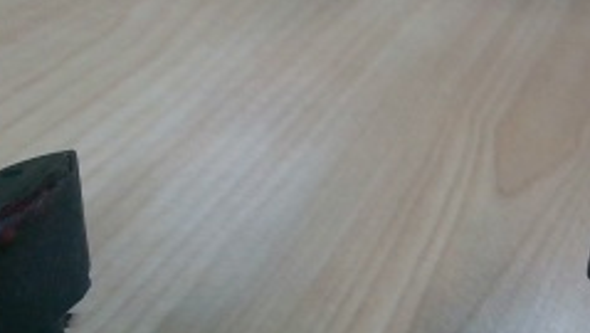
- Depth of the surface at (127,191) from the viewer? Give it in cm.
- About 13.5 cm.
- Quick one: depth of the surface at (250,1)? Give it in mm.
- Around 189 mm.
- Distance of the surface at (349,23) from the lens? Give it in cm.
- That's 18.6 cm.
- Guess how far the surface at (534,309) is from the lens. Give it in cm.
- 12.6 cm.
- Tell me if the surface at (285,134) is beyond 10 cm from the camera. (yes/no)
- Yes
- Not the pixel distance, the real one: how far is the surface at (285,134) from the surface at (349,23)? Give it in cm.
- It's about 5.8 cm.
